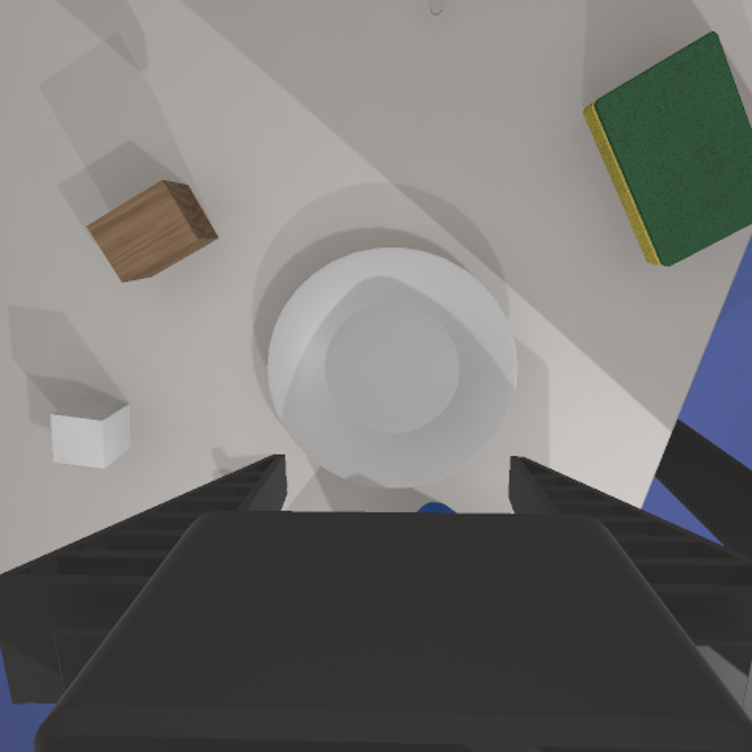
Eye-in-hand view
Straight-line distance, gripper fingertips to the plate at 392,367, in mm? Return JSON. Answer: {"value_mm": 191}
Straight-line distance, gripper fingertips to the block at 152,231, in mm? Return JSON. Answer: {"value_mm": 220}
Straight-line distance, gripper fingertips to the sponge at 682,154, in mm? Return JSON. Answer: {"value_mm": 245}
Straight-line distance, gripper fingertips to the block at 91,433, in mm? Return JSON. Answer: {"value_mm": 258}
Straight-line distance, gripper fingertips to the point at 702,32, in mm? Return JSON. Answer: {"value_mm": 299}
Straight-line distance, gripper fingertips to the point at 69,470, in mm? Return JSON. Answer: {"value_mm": 321}
